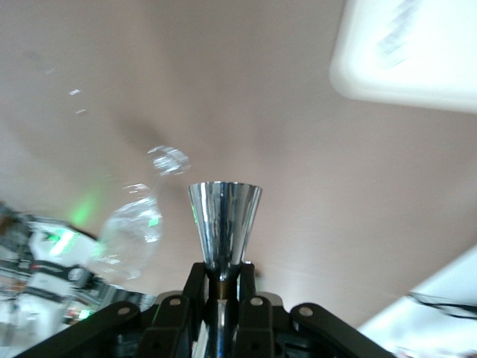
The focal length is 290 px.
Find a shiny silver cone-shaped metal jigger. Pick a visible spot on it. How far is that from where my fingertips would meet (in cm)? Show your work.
Where the fingertips would meet: at (222, 291), depth ~ 16.4 cm
Shiny silver cone-shaped metal jigger: at (224, 206), depth ~ 14.2 cm
Ahead = object depth - fingertip depth = 14.2 - 16.4 = -2.2 cm
Right of the fingertips ~ 0.2 cm
Down from the fingertips ~ -5.0 cm
Straight-line distance = sqrt(ahead**2 + right**2 + down**2) = sqrt((-2.2)**2 + 0.2**2 + (-5.0)**2) = 5.5 cm
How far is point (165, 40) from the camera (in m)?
0.317
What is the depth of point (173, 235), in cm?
76.7
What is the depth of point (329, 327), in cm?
10.1
